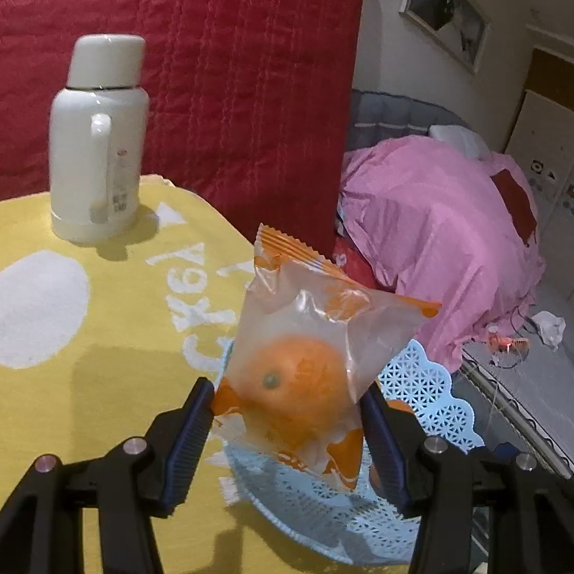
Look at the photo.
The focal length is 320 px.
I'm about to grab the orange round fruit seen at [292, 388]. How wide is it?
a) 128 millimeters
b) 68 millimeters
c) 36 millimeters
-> c
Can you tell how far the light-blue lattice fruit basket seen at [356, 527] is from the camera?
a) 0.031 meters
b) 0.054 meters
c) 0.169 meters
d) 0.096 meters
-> c
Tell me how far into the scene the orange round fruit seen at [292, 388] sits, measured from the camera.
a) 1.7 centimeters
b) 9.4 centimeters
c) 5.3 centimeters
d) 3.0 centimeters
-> b
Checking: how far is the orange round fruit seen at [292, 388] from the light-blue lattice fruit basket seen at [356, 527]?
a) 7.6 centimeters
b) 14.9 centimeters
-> b
